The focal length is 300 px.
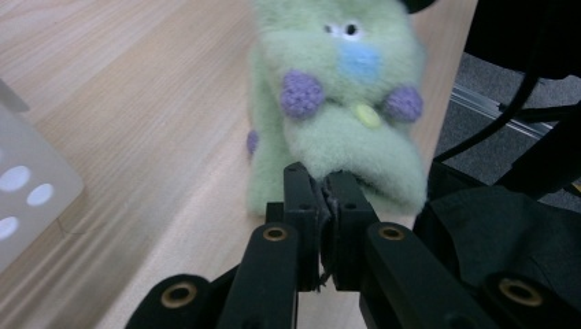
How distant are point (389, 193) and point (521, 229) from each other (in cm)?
23.5

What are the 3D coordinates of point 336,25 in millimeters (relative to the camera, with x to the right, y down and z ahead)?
(18, -55, 117)

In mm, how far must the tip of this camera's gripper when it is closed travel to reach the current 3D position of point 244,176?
51

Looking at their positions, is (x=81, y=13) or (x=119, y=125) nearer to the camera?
(x=119, y=125)

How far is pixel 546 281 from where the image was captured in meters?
0.231

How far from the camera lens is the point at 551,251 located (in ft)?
0.805

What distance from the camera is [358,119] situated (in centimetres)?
11.4

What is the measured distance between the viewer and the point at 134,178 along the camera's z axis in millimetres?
142

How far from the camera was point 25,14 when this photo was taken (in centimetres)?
17.7

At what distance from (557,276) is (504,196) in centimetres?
7.2

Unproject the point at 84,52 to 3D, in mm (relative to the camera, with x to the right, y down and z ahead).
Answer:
(-120, -65, 171)

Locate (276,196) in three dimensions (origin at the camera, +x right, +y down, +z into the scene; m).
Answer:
(-0.006, 0.012, 0.116)

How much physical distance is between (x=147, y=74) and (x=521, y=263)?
0.309 metres

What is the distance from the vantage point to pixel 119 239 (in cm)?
12.9

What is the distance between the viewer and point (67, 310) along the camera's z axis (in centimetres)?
11.4

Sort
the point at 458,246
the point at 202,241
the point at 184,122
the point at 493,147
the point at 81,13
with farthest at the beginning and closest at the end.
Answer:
the point at 493,147 > the point at 458,246 > the point at 81,13 > the point at 184,122 > the point at 202,241

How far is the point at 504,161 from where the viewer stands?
108.9cm

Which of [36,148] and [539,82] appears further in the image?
[539,82]

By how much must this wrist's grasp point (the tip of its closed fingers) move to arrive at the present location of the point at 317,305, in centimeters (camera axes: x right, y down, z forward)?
(0.2, 5.4, 1.6)

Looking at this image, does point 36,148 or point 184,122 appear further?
point 184,122

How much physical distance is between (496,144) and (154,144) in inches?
50.74

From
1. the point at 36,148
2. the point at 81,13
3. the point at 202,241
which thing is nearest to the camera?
the point at 36,148

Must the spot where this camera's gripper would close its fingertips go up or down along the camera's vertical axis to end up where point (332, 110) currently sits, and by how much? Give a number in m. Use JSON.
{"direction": "up", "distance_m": 0.028}

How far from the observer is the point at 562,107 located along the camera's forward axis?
1.076 metres

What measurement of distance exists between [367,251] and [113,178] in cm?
12.6

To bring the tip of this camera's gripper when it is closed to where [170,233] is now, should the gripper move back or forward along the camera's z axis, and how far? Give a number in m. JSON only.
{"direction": "forward", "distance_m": 0.020}

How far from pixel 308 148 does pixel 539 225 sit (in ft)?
0.920
